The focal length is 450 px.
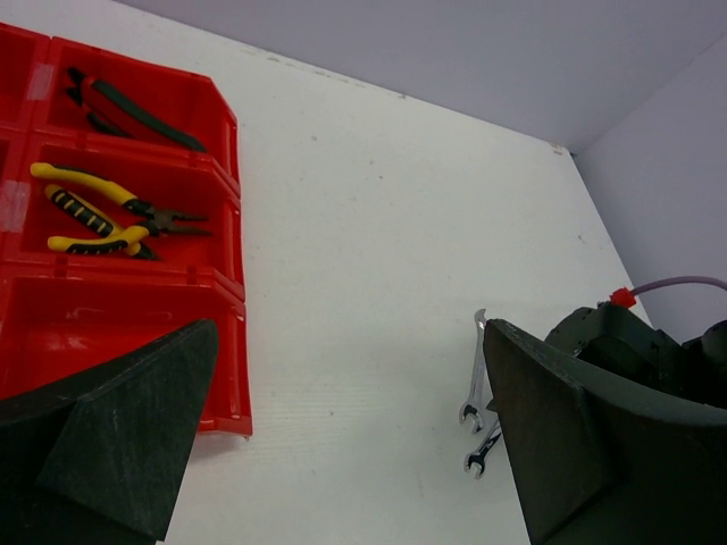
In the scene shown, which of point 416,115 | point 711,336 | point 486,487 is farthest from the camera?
point 416,115

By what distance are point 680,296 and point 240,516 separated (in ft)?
2.690

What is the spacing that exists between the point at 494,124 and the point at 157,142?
0.661 metres

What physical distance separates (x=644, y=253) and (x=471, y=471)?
24.88 inches

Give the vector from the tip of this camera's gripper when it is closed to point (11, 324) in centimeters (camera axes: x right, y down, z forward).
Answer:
(-23.1, 1.4, 14.4)

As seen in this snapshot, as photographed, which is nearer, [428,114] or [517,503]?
[517,503]

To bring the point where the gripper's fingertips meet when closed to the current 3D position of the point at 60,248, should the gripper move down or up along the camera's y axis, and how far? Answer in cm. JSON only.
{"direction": "up", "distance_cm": 3.8}

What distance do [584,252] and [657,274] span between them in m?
0.169

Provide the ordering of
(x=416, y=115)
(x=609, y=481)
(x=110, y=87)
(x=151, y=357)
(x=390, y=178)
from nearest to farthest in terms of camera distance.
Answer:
(x=609, y=481) < (x=151, y=357) < (x=110, y=87) < (x=390, y=178) < (x=416, y=115)

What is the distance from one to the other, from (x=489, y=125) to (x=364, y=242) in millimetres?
459

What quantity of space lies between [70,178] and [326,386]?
28.7 centimetres

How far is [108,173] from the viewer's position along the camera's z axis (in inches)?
15.00

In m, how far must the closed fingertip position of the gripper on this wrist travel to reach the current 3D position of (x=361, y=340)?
0.344

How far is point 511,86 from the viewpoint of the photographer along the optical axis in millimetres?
797

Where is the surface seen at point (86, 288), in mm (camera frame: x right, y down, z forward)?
(-203, 8, 319)

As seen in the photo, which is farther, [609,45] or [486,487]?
[609,45]

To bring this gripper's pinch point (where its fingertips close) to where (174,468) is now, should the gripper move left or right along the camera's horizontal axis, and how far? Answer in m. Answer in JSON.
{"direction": "left", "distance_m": 0.045}

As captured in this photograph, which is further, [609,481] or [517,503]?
[517,503]

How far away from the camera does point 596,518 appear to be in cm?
7.8

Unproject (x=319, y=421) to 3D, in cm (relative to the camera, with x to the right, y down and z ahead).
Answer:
(-4.5, 13.8, 42.5)

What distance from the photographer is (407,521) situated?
1.375 ft

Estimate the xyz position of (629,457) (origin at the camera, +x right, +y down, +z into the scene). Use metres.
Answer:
(0.040, 0.027, 0.067)

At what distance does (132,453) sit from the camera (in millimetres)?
96

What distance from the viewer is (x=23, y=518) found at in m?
0.069

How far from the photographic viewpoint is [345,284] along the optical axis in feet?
1.692

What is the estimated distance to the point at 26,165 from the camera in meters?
0.328

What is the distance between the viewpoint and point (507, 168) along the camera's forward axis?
81.1 centimetres
